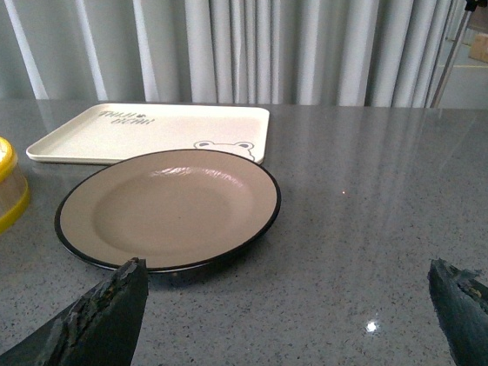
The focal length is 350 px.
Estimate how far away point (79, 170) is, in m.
0.509
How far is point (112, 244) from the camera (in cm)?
32.0
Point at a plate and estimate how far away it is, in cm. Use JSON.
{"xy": [181, 209], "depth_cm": 38.5}
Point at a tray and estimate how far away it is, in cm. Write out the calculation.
Location: (111, 132)
Edge pixels: (50, 133), (266, 133)
Apparent size = 266 - 50 = 216 px
True size ~ 37.4 cm
Distance from the camera = focal length * true size / apparent size = 350 * 37.4 / 216 = 60.6 cm
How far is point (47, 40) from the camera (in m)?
0.758
